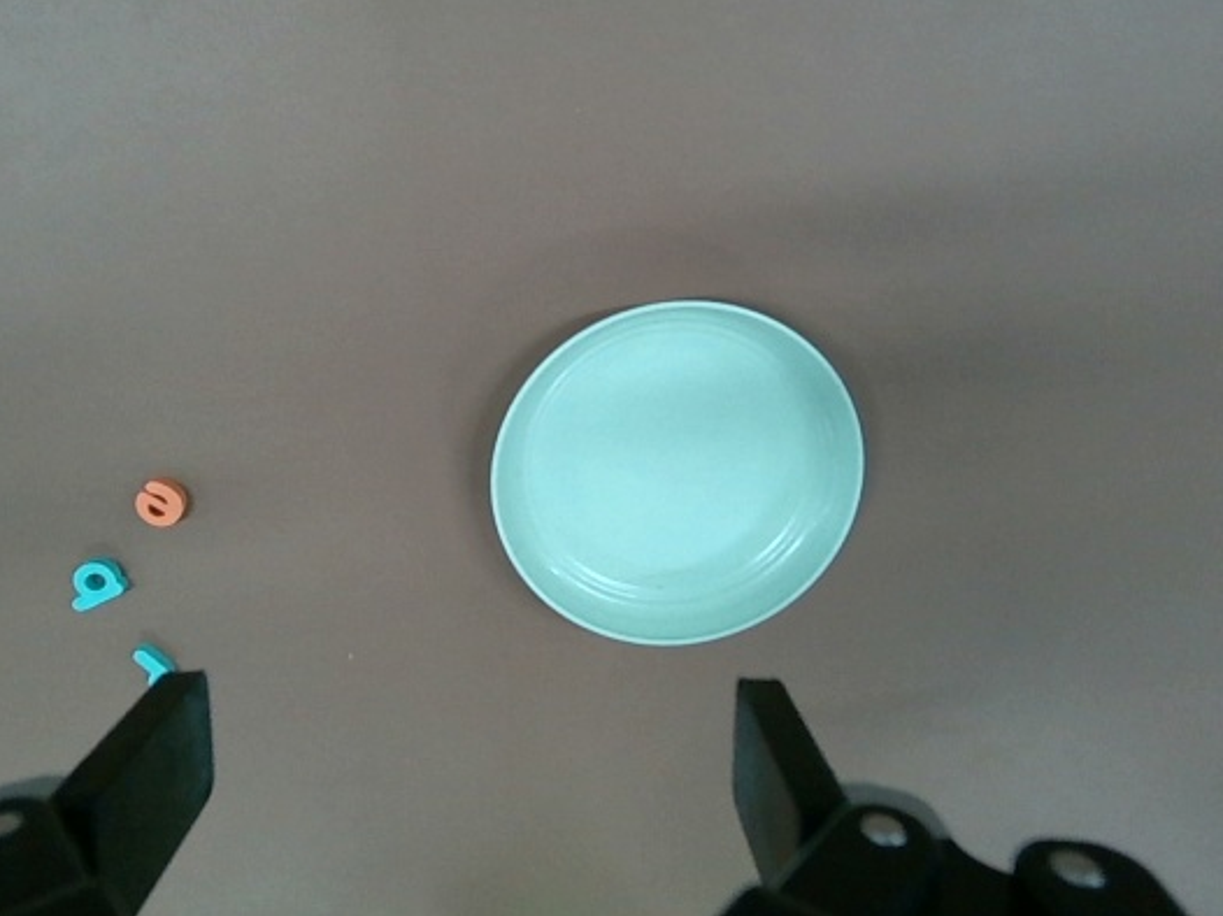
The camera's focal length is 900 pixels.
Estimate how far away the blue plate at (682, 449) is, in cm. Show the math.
Physical size ≈ 19.6 cm
Opposite edges: (494, 471), (861, 471)
Size in the image = 861 − 494 = 367 px
Depth = focal length × physical size ÷ size in the image = 900 × 19.6 ÷ 367 = 48.1 cm
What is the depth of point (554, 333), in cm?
47.5
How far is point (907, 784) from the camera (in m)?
0.571
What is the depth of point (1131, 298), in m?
0.480
